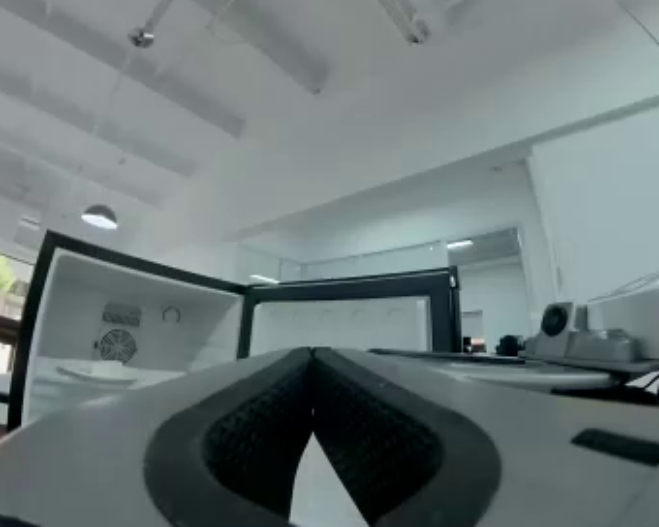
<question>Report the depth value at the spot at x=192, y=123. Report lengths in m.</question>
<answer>About 3.96 m.</answer>
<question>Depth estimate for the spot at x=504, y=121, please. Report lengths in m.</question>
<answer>It's 2.12 m away.</answer>
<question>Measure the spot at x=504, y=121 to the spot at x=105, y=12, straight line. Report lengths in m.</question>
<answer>About 4.41 m apart.</answer>
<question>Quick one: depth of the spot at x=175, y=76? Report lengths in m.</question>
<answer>3.14 m, roughly.</answer>
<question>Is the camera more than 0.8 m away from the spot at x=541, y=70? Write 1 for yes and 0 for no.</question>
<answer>1</answer>
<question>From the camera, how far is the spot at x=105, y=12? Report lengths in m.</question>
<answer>Looks like 2.02 m.</answer>
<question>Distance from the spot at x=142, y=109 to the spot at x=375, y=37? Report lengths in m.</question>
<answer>Somewhere around 3.53 m.</answer>
